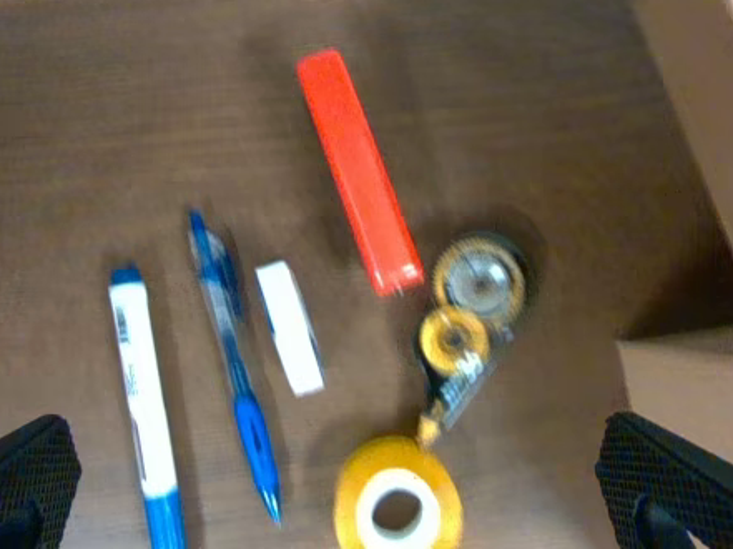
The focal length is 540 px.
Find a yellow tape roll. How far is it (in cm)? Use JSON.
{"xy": [389, 466], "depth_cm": 23.1}
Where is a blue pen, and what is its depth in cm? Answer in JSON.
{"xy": [216, 273], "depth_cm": 24.9}
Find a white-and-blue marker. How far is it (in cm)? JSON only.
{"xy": [128, 291], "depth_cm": 24.2}
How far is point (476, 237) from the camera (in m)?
0.257
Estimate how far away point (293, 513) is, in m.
0.248
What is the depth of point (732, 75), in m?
0.162
